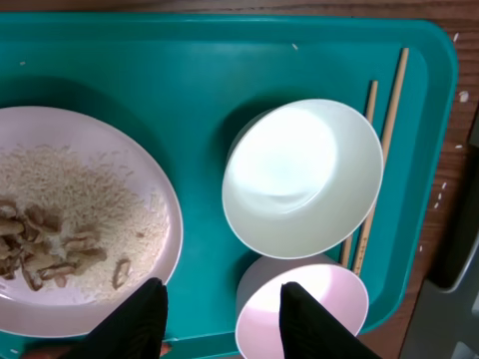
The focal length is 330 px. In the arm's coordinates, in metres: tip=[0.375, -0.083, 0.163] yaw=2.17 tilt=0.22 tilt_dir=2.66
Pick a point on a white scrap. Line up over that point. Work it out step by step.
White scrap: pixel (464, 95)
Going straight down, the gripper lands at: (181, 149)
Gap right in the image ~ 0.247 m
Gap up in the image ~ 0.039 m
Image right, in the arm's axes = (cos(yaw), sin(yaw)) = (cos(2.17), sin(2.17)) = (-0.564, 0.826)
Image up, in the arm's axes = (-sin(yaw), cos(yaw)) = (-0.826, -0.564)
Move = gap right * image right + gap up * image up = 0.247 * (-0.564, 0.826) + 0.039 * (-0.826, -0.564) = (-0.172, 0.182) m
Target = tip + move = (0.375, -0.083) + (-0.172, 0.182) = (0.203, 0.099) m
Length of the move = sqrt((-0.172)**2 + 0.182**2) = 0.250 m
Lined up to begin with (within 0.02 m)? 0.250 >= 0.02, so no
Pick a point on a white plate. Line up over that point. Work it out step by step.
White plate: pixel (54, 313)
Going straight down, the gripper lands at: (181, 149)
Gap right in the image ~ -0.112 m
Gap up in the image ~ -0.133 m
Image right, in the arm's axes = (cos(yaw), sin(yaw)) = (cos(2.17), sin(2.17)) = (-0.564, 0.826)
Image up, in the arm's axes = (-sin(yaw), cos(yaw)) = (-0.826, -0.564)
Move = gap right * image right + gap up * image up = -0.112 * (-0.564, 0.826) + (-0.133) * (-0.826, -0.564) = (0.173, -0.018) m
Target = tip + move = (0.375, -0.083) + (0.173, -0.018) = (0.548, -0.101) m
Length of the move = sqrt(0.173**2 + (-0.018)**2) = 0.174 m
Lined up to begin with (within 0.02 m)? 0.174 >= 0.02, so no
